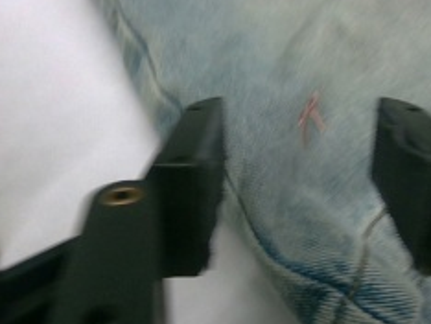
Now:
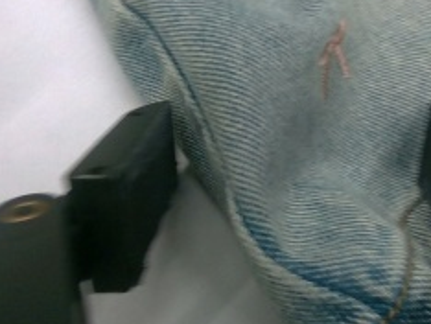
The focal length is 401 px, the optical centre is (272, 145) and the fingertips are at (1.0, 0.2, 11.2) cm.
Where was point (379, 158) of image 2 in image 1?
[351, 187]
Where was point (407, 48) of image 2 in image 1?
[368, 110]
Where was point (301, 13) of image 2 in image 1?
[286, 89]
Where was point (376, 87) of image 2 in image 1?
[347, 135]
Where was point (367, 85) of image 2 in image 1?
[340, 135]
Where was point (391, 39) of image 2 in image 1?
[356, 104]
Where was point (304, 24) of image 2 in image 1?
[288, 97]
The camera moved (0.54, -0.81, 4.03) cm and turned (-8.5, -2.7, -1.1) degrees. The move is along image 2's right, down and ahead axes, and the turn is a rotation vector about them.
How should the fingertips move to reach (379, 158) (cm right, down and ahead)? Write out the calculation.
In image 1: (351, 187)
Lens distortion: small
Without the rotation = (351, 187) rotated by (8.5, 2.7, 1.1) degrees = (370, 129)
Disparity in y = 129 − 158 = -29 px
Pixels from centre = 129 − 145 = -16 px
Depth = (focal length × move down − pixels from centre × move ahead) / disparity = (401 × (-0.81) − (-16) × 4.03) / (-29) = (-324.81 − (-64.48)) / (-29) = -260.33 / (-29) = 9.0 cm
Right of the camera = (x − centre x) × depth / focal length = (379 − 272) × 9.0 / 401 = 2.4 cm
Down from the camera = (y − centre y) × depth / focal length = (158 − 145) × 9.0 / 401 = 0.3 cm
Offset = (right, down, depth) − fingertips = (2.4, 0.3, 9.0) − (1.0, 0.2, 11.2) = (1.4, 0.1, -2.2) cm
Between the fingers? yes
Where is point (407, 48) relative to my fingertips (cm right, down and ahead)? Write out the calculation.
In image 1: (368, 110)
Lens distortion: small, but the shift is too small to rely on once the turn is undone
Depth ≈ 11.2 cm
Right of the camera = (x − centre x) × depth / focal length = (407 − 272) × 11.2 / 401 = 3.8 cm
Down from the camera = (y − centre y) × depth / focal length = (48 − 145) × 11.2 / 401 = -2.7 cm
Offset = (right, down, depth) − fingertips = (3.8, -2.7, 11.2) − (1.0, 0.2, 11.2) = (2.8, -2.9, 0.0) cm
Between the fingers? no
